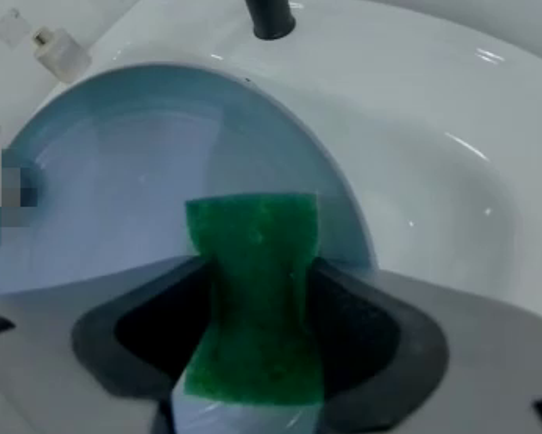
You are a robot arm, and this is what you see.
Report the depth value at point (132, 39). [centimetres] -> About 26 centimetres
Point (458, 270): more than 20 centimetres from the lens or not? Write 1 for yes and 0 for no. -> 0
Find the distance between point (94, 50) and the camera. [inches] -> About 11 inches
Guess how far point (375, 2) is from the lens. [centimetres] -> About 17 centimetres
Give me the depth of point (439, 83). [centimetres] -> About 14 centimetres
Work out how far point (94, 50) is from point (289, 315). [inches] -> About 19 inches
